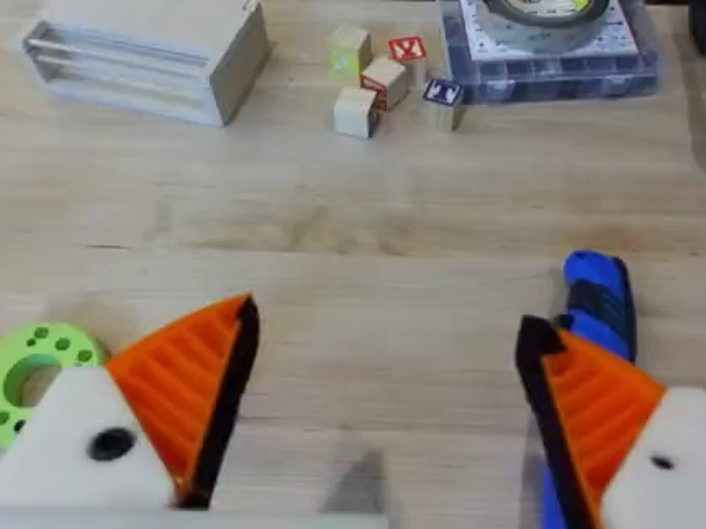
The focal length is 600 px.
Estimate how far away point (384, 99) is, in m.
0.523
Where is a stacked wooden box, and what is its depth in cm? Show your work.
Location: (144, 59)
Edges: (33, 63), (264, 63)
Size in pixels = 264 - 33 = 231 px
Physical size: about 20.3 cm
Distance = focal length * physical size / size in pixels = 600 * 20.3 / 231 = 52.7 cm
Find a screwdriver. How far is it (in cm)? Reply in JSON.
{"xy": [598, 303], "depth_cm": 39.7}
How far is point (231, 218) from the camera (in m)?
0.480
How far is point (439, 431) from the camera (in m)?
0.393
